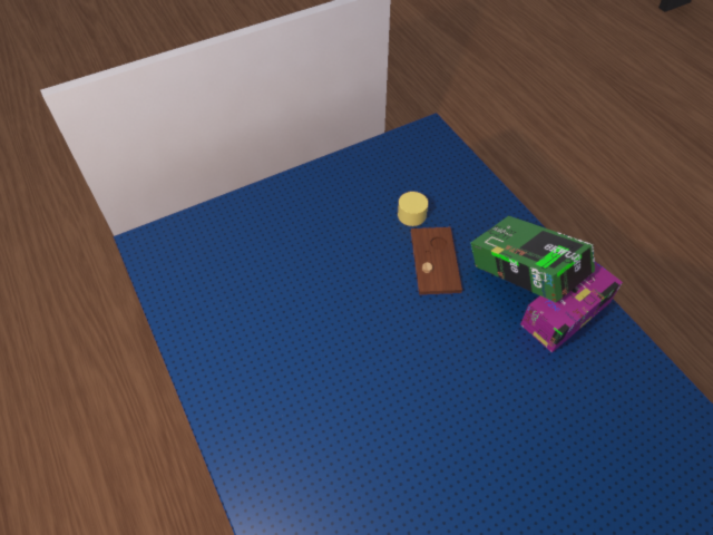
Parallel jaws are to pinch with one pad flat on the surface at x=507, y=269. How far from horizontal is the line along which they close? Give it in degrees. approx. 0°
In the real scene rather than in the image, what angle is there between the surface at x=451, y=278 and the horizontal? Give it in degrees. approx. 0°
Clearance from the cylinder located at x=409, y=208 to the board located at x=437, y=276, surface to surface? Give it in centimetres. approx. 1.3 cm
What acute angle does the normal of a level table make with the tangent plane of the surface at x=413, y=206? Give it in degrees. approx. 89°
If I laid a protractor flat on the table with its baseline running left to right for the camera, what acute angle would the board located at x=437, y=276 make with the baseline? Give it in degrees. approx. 87°
